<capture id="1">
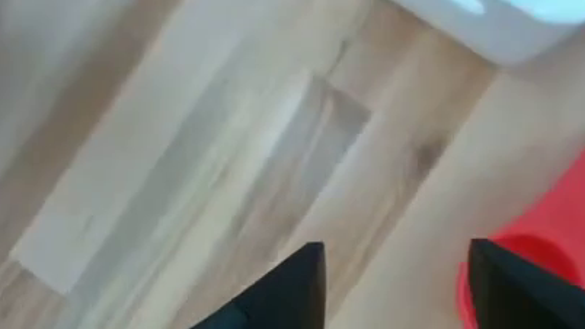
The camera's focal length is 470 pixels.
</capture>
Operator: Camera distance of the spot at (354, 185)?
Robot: about 0.272 m
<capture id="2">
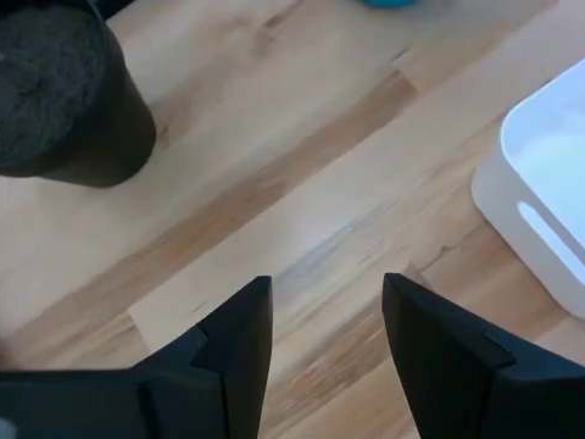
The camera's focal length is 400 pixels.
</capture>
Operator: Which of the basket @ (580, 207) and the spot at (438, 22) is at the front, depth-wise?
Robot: the basket @ (580, 207)
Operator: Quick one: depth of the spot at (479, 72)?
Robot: about 0.314 m
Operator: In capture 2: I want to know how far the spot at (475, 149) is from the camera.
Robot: about 0.300 m
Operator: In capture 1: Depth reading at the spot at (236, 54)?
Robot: about 0.294 m
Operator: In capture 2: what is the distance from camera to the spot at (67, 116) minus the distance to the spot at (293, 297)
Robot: about -0.052 m
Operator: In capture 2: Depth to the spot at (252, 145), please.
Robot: about 0.319 m
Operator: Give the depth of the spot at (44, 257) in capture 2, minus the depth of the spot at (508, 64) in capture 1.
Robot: 0.061 m
